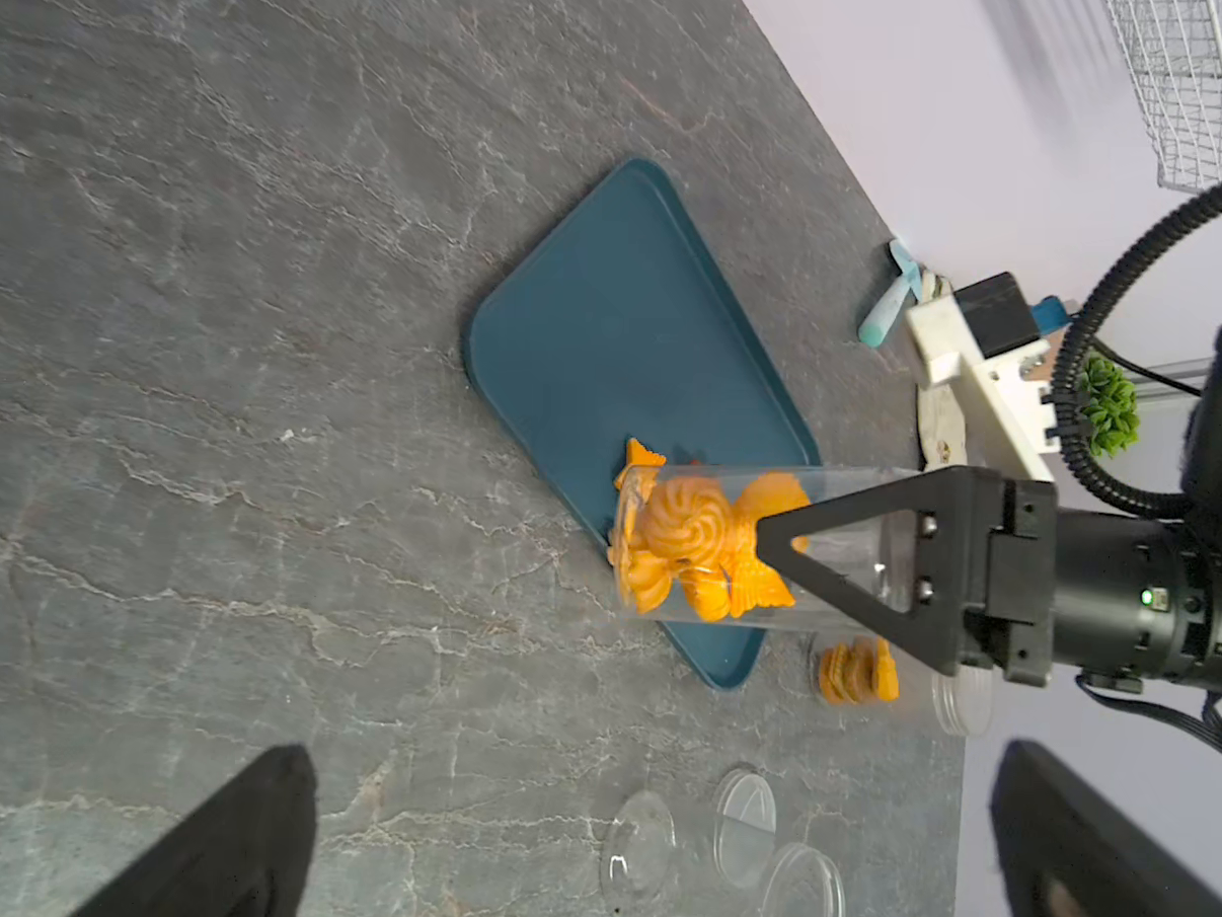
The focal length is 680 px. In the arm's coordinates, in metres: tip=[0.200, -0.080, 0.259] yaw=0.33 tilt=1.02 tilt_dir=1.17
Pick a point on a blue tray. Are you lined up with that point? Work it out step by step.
Blue tray: at (611, 341)
Spot straight below the gripper: (165, 646)
Offset right in the image ≈ 0.220 m
Offset up in the image ≈ 0.157 m
Image right, in the arm's axes = (cos(yaw), sin(yaw)) = (cos(0.33), sin(0.33)) = (0.946, 0.324)
Image up, in the arm's axes = (-sin(yaw), cos(yaw)) = (-0.324, 0.946)
Move = offset right × image right + offset up × image up = 0.220 × (0.946, 0.324) + 0.157 × (-0.324, 0.946) = (0.157, 0.220) m
Goal = tip + move = (0.200, -0.080) + (0.157, 0.220) = (0.357, 0.140) m
Length of the move = √(0.157² + 0.220²) = 0.270 m
Lined up (within 0.02 m)? 0.270 ≥ 0.02, so no
